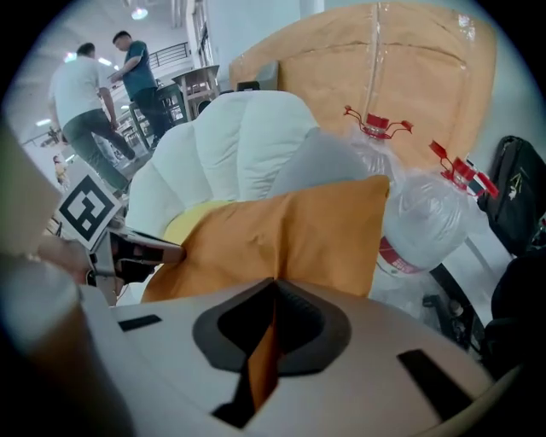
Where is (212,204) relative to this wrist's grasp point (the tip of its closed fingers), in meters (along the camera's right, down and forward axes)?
(-0.232, -0.090, 0.382)

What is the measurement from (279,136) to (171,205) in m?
0.481

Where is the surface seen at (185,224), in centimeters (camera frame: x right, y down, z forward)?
(-32.1, 3.8, 42.3)

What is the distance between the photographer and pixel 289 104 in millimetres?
270

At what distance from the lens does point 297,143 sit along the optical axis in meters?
0.293

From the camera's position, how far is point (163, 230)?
0.420 metres

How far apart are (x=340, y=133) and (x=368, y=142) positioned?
1.154ft

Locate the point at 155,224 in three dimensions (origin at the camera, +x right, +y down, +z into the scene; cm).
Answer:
(-45.8, 4.4, 40.3)

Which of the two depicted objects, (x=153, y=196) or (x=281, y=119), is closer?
(x=281, y=119)

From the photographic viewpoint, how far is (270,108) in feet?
0.949

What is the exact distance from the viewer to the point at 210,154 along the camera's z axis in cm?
41.4

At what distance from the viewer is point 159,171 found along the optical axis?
0.416 m

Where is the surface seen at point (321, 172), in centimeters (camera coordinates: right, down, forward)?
(9.8, -8.2, 24.4)

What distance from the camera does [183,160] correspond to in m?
0.422

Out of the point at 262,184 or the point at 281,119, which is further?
the point at 262,184

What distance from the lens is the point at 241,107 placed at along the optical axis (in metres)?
0.328

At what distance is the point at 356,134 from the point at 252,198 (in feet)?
1.194

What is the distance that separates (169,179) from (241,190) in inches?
12.22

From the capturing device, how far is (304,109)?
0.881 feet

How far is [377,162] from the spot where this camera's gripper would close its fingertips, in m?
0.361

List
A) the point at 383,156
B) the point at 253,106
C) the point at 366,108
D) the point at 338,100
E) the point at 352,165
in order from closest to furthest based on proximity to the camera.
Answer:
the point at 352,165 < the point at 383,156 < the point at 253,106 < the point at 366,108 < the point at 338,100

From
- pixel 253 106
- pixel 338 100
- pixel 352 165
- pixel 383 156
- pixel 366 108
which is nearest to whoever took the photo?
pixel 352 165

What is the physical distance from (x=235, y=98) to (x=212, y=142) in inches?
6.49

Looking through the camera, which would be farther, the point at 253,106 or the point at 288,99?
the point at 253,106

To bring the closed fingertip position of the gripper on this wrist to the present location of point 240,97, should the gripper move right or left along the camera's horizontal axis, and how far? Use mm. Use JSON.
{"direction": "left", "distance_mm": 95}

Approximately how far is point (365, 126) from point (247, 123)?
33.6cm
